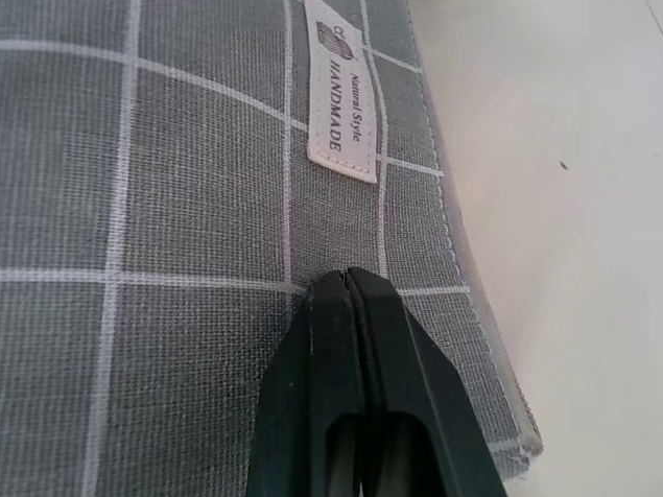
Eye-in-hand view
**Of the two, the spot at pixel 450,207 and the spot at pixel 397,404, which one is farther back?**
The spot at pixel 450,207.

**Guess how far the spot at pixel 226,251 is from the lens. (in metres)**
About 0.088 m.

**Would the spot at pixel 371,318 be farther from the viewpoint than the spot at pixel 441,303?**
No.

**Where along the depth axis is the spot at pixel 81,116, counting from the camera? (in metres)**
About 0.078 m.

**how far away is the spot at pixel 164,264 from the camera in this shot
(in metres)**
About 0.080 m.

